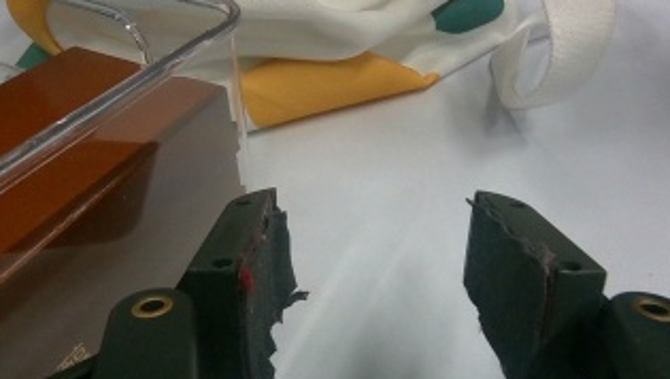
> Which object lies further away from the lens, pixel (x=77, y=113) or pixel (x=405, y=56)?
pixel (x=405, y=56)
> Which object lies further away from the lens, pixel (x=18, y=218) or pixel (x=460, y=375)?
pixel (x=460, y=375)
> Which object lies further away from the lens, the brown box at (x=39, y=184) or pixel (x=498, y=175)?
pixel (x=498, y=175)
